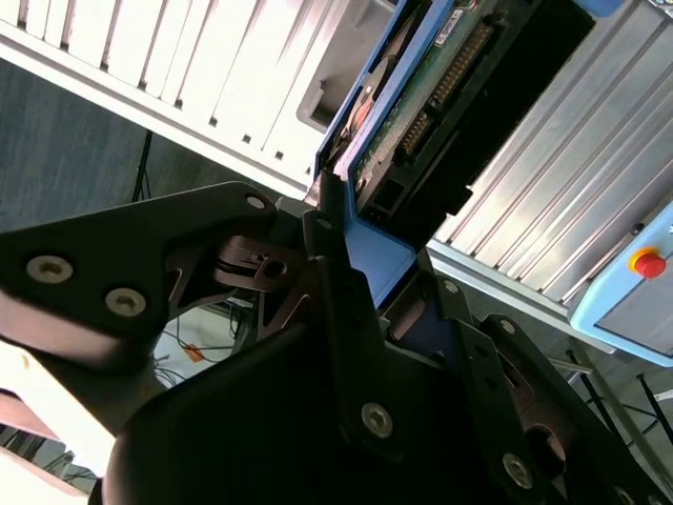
[request] What's the z-distance of the surface at (354, 394) from the camera?
[reply] ~6.9 cm
[request] depth from camera for the surface at (472, 388)
[reply] ~8.3 cm
[request] Tell me the distance from the camera to the surface at (647, 316).
[reply] ~55.7 cm
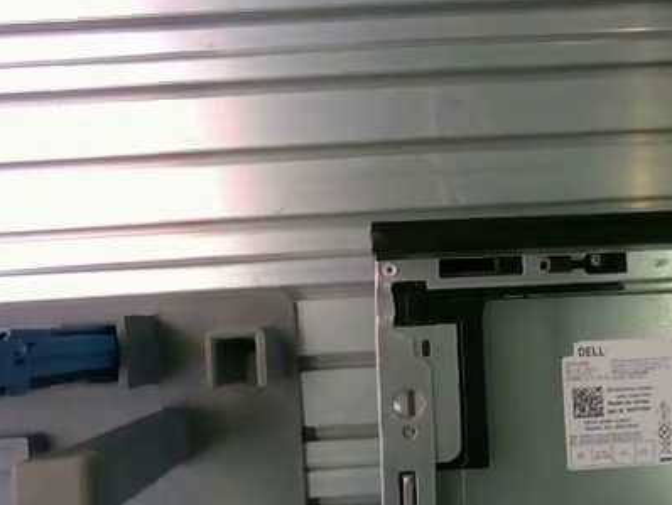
[request] What's the z-distance of the surface at (4, 306) from the camera?
[reply] ~39.0 cm
[request] depth from camera for the surface at (475, 80)
[reply] ~38.3 cm
[request] Tell me the distance from the camera to the surface at (127, 404).
[reply] ~37.4 cm
